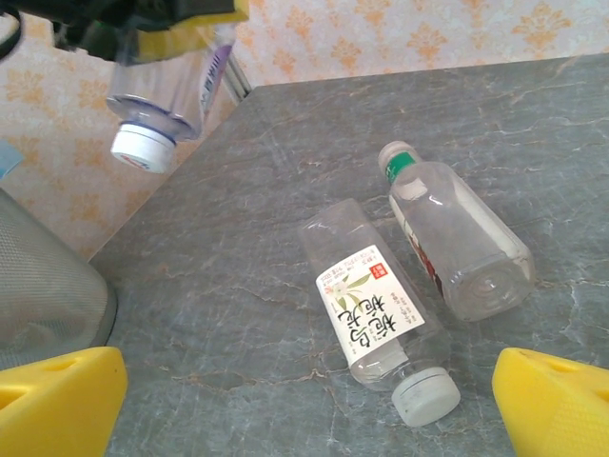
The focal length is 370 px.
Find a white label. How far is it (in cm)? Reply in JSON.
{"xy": [371, 308], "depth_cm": 26.6}
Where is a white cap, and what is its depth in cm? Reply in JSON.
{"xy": [428, 394], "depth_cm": 22.4}
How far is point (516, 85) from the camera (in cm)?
44.8
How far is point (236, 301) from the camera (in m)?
0.393
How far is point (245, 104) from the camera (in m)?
0.739
